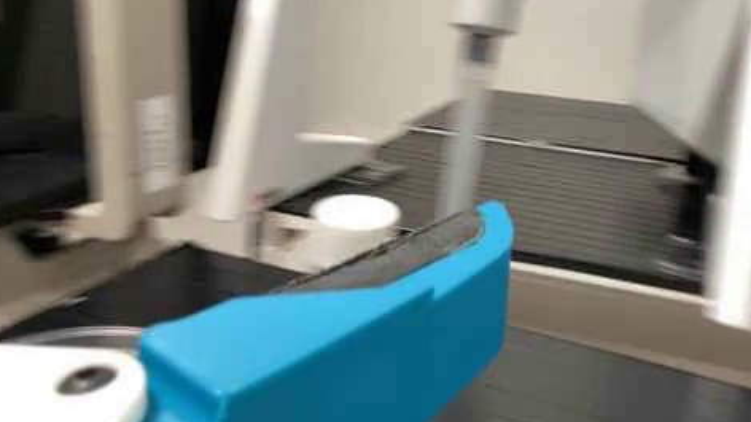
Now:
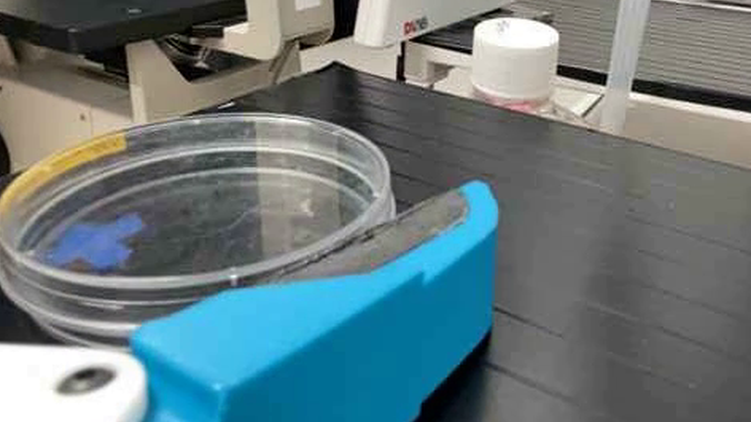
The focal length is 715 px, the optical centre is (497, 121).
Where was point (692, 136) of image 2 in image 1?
[520, 292]
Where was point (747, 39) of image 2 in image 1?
[575, 186]
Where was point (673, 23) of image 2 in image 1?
[514, 171]
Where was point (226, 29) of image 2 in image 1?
[76, 211]
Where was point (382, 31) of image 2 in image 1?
[233, 206]
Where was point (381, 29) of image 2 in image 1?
[232, 205]
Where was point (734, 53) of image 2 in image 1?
[561, 204]
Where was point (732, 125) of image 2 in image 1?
[552, 281]
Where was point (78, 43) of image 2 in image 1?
out of view
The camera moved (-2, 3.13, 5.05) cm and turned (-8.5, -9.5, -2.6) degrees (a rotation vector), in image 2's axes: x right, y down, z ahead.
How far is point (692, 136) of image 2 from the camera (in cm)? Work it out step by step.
Same point in image 1: (520, 292)
Lens distortion: small
With the camera's turn undone = (520, 292) rotated by (8.5, 9.5, 2.6) degrees = (633, 188)
Shift in x = 633 - 692 = -59 px
Pixels from centre = 633 - 497 = 136 px
Depth = (focal length * move right - pixels from centre * move ahead) / shift = (715 * (-2) - 136 * 5.05) / (-59) = (-1430 - 686.8) / (-59) = -2116.8 / (-59) = 35.9 cm
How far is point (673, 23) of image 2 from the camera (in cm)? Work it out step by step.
Same point in image 1: (514, 171)
Lens distortion: small
With the camera's turn undone = (514, 171) rotated by (8.5, 9.5, 2.6) degrees = (635, 68)
Shift in y = 68 - 23 = 45 px
Pixels from centre = 68 - 121 = -53 px
Depth = (focal length * move down - pixels from centre * move ahead) / shift = (715 * 3.13 - (-53) * 5.05) / 45 = (2237.95 - (-267.65)) / 45 = 2505.6 / 45 = 55.7 cm
